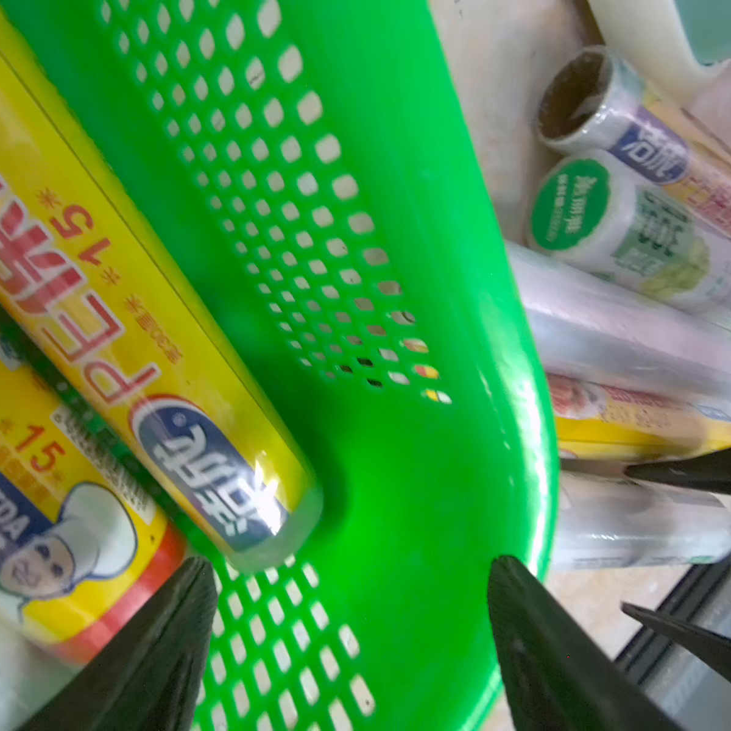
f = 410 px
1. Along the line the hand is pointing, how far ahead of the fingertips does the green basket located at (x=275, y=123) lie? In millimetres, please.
40 mm
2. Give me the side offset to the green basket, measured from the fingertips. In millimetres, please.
16 mm left
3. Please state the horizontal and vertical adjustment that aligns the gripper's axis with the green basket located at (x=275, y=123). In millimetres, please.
16 mm left, then 89 mm up
